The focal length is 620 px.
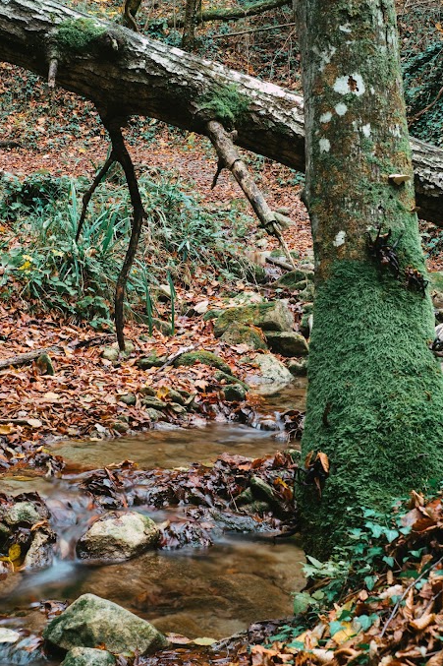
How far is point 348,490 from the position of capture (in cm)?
246

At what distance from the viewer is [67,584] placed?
343 cm

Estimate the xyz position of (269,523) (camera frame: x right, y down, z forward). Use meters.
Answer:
(0.32, 1.25, 4.08)

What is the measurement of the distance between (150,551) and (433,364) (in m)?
2.12

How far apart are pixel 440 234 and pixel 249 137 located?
928 centimetres

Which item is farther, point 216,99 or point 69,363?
point 69,363

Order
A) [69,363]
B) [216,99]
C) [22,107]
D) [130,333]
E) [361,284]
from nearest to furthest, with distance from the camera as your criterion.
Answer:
[361,284], [216,99], [69,363], [130,333], [22,107]

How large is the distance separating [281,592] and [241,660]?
1050 mm

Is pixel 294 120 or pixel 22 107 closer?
pixel 294 120

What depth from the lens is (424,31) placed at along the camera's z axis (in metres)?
16.1

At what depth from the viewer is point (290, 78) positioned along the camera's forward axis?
18404mm

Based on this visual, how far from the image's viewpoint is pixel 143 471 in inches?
182

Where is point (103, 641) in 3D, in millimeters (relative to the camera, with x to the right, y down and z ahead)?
(-505, 1322, 2657)

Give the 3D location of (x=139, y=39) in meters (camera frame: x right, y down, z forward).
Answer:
(-0.44, -1.57, 3.35)

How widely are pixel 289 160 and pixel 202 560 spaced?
2.41 m

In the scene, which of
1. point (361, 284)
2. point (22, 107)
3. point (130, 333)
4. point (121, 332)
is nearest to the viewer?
point (361, 284)

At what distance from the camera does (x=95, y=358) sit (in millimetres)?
6872

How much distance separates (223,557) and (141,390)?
265 centimetres

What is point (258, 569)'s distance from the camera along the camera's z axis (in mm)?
3623

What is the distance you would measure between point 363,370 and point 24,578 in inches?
88.4

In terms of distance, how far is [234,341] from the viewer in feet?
25.9

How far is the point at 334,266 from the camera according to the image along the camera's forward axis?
272 centimetres
